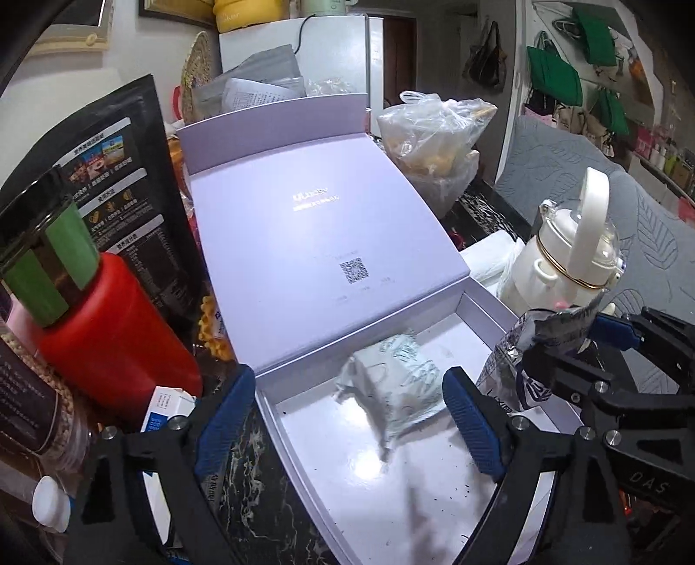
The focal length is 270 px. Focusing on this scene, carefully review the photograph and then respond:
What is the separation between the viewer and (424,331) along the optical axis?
264 millimetres

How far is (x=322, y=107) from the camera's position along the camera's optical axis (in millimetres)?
250

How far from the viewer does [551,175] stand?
53.8cm

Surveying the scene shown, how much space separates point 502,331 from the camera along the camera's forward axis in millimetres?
224

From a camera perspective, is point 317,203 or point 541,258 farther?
point 317,203

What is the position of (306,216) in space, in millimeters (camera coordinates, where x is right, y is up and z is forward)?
(-35, 70, 232)

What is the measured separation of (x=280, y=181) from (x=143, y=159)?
0.139 m

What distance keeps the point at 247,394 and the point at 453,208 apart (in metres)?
0.470

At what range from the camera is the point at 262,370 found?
0.179 m

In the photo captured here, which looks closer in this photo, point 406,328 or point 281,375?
point 281,375

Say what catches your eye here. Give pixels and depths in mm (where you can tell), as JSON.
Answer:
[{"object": "white snack packet", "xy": [391, 386], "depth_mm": 175}, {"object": "silver packet", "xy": [516, 378], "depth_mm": 124}, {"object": "red bottle", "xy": [108, 330]}, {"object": "open lavender box", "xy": [473, 304], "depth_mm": 250}, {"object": "black pouch", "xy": [130, 195], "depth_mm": 164}]

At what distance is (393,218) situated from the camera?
0.248 meters

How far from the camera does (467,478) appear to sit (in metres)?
0.162

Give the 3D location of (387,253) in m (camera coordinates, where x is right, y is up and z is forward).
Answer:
(0.036, 0.036, 0.231)

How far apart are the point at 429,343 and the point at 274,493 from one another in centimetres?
20.1

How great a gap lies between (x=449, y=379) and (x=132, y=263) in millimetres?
264

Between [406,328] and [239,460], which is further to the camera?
[406,328]

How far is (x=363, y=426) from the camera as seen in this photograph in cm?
20.2
